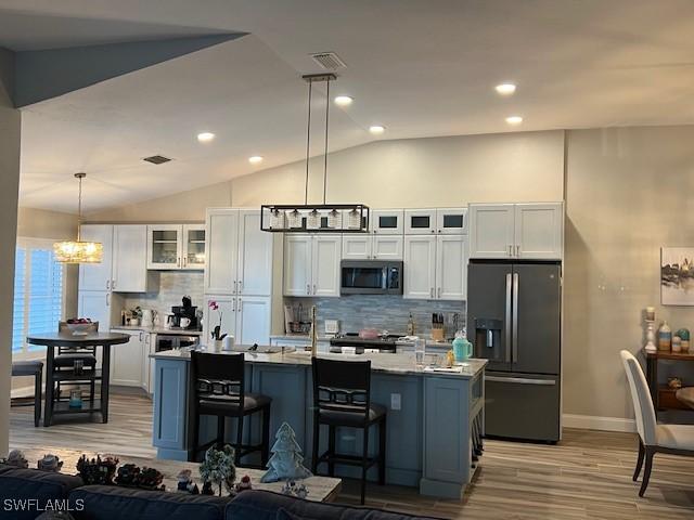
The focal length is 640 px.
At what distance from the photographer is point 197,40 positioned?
416 cm

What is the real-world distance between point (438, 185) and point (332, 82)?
2555 millimetres

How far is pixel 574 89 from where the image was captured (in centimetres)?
534

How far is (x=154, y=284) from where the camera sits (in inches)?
332

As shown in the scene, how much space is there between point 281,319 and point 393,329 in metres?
1.33

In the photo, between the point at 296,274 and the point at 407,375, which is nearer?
the point at 407,375

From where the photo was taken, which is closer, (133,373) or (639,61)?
(639,61)

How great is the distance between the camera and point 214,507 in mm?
2129

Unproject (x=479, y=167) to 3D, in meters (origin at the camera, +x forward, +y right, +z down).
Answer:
(7.24, 1.51, -1.05)

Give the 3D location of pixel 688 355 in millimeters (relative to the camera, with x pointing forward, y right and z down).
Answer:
(6266, 3358, 945)

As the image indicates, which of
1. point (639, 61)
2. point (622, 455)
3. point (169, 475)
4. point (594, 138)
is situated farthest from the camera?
point (594, 138)

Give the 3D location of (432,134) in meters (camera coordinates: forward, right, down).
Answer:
(7.27, 0.97, -1.43)

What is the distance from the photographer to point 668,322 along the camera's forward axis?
670cm

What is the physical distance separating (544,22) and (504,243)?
302 cm

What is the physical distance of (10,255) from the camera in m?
4.50

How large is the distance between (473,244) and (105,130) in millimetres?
3715

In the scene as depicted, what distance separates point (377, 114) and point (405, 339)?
244 cm

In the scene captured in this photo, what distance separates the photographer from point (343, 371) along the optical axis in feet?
14.6

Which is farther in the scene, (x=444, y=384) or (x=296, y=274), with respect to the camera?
(x=296, y=274)

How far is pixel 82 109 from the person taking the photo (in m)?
4.91

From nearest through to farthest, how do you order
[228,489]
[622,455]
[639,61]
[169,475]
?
[228,489]
[169,475]
[639,61]
[622,455]

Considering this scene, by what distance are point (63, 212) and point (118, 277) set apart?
119 centimetres

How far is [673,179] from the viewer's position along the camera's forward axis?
6730 millimetres
